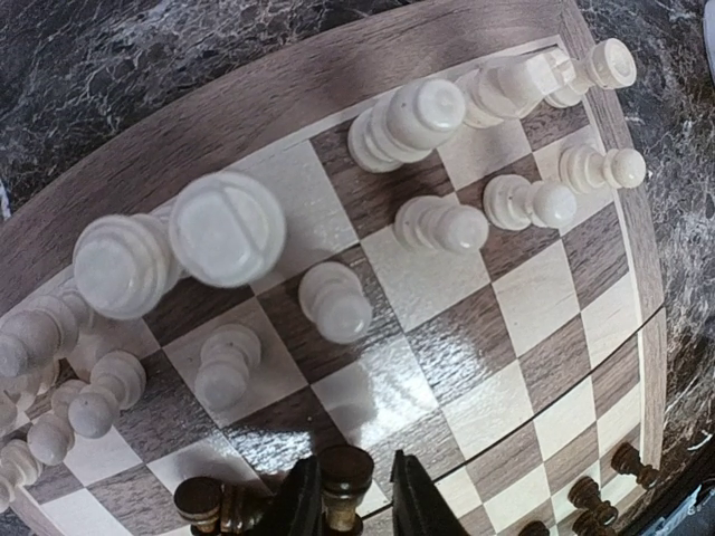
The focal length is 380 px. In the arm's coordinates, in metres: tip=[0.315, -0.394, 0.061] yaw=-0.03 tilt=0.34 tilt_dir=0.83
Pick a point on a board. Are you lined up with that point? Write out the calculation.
Board: pixel (507, 363)
Where the gripper would land: (357, 472)
Gap right in the image ≈ 0.055 m
Gap up in the image ≈ 0.018 m
Image right, in the arm's axes = (cos(yaw), sin(yaw)) = (cos(-0.03), sin(-0.03)) = (1.000, -0.030)
Image up, in the arm's axes = (-sin(yaw), cos(yaw)) = (0.030, 1.000)
Move = gap right * image right + gap up * image up = 0.055 * (1.000, -0.030) + 0.018 * (0.030, 1.000) = (0.056, 0.016) m
New position = tip + move = (0.315, -0.394) + (0.056, 0.016) = (0.371, -0.378) m
Distance to move = sqrt(0.056^2 + 0.016^2) = 0.058 m
Lined up (within 0.02 m)? 0.058 >= 0.02, so no
